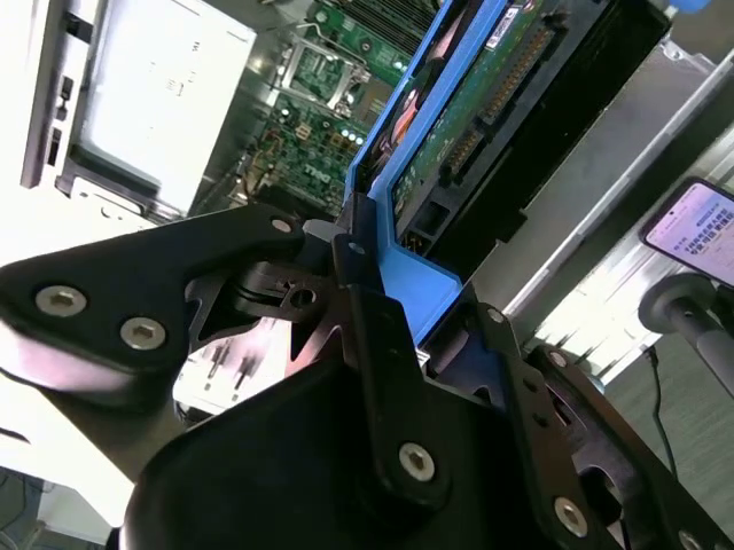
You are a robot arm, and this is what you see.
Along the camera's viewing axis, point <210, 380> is 61.0 cm out.
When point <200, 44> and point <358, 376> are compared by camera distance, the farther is point <200, 44>.
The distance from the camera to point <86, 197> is 29.4 cm.
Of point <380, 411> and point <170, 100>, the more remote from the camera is point <170, 100>.
